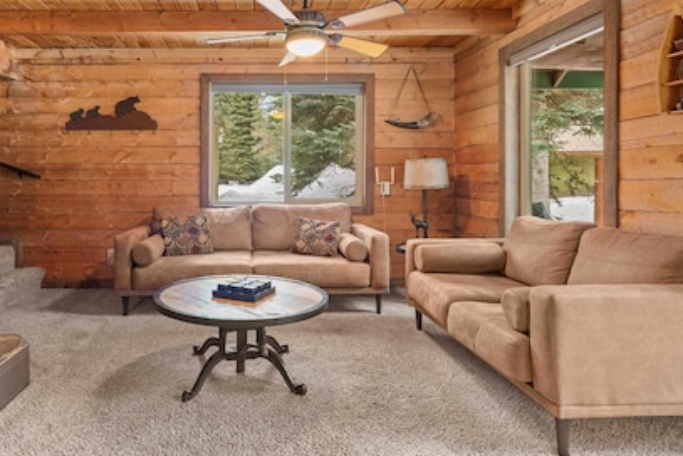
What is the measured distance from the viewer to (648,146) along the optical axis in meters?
2.86

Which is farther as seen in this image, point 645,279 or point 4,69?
point 4,69

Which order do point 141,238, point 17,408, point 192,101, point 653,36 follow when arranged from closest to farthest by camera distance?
point 17,408
point 653,36
point 141,238
point 192,101

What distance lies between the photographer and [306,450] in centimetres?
204

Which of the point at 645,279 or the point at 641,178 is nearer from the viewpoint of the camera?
the point at 645,279

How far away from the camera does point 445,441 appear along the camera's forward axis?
221 centimetres

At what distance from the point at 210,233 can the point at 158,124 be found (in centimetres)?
132

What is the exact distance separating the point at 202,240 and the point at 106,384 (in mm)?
1937

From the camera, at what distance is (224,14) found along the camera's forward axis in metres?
3.80

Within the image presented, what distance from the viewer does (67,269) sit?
15.3 ft

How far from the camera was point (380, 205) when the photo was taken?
5.22m

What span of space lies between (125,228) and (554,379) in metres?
4.04

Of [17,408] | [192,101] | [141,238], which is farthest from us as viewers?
[192,101]

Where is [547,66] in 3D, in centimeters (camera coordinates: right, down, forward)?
(170, -139, 435)

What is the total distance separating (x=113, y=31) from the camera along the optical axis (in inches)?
145

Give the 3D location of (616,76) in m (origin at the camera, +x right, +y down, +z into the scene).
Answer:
(1.55, -0.89, 3.04)

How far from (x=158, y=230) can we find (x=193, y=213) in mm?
363

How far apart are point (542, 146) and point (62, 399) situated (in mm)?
3971

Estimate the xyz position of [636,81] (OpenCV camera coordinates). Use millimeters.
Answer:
(1586, -822, 2914)

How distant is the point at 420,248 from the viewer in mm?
3594

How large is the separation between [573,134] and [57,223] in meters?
4.90

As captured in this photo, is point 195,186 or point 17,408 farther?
point 195,186

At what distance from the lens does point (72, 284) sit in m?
4.67
